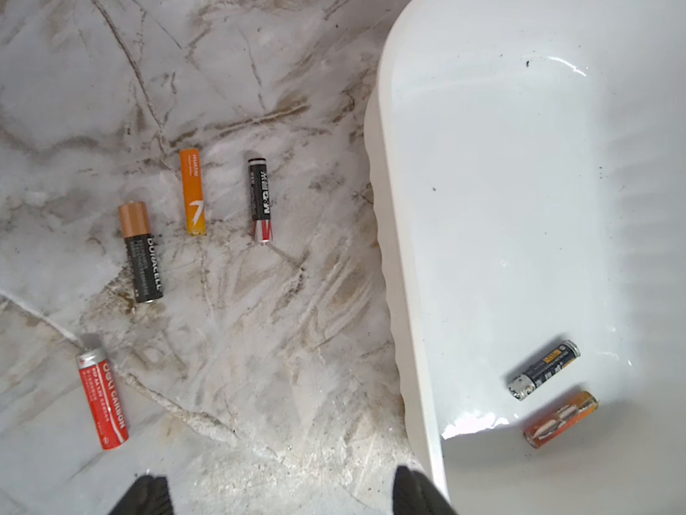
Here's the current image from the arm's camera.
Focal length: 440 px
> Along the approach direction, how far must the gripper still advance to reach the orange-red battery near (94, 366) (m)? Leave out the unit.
0.110
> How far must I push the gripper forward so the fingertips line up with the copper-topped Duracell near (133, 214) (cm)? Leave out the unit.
14.5
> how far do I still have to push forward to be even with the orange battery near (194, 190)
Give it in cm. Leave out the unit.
15.5
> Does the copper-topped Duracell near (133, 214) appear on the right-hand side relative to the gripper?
no
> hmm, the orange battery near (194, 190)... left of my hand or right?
left
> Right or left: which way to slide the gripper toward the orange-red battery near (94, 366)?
left
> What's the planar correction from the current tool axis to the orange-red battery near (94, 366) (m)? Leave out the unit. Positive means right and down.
(-0.095, 0.061)
